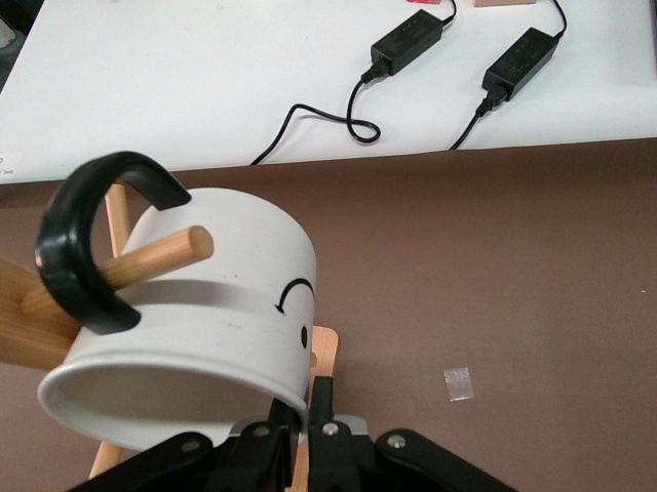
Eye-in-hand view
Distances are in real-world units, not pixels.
Operator: What is the Euclidean distance between the spot at (441, 45) and the spot at (458, 383)? Use a full sentence.
Robot: The actual distance between the spot at (441, 45) and the spot at (458, 383) is close to 0.49 m.
Operator: What is the Euclidean distance between the spot at (309, 40) and the spot at (285, 72)? Use a full sentence.
Robot: The actual distance between the spot at (309, 40) and the spot at (285, 72) is close to 0.07 m.
Operator: What is the Euclidean distance between the spot at (152, 271) and the spot at (351, 74)? Use a full sentence.
Robot: The actual distance between the spot at (152, 271) and the spot at (351, 74) is close to 0.55 m.
Operator: Depth of the spot at (458, 383) from the viewer? Use a full sentence.
Robot: The camera sees the spot at (458, 383) at a depth of 0.39 m.
Operator: Looking at this photo, what's the depth of the spot at (285, 72)? Use a full sentence.
Robot: The camera sees the spot at (285, 72) at a depth of 0.60 m.
Operator: Need depth of the spot at (470, 370) from the camera. Use a full sentence.
Robot: The estimated depth of the spot at (470, 370) from the camera is 0.40 m.
